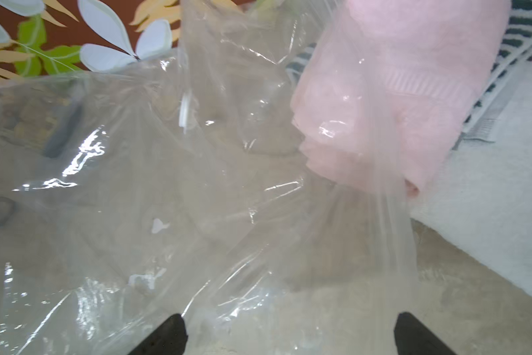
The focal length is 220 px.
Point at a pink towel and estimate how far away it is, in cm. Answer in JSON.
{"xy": [432, 42], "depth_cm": 20.0}
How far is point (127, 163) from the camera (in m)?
0.37
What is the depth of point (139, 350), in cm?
7.2
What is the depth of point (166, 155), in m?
0.35
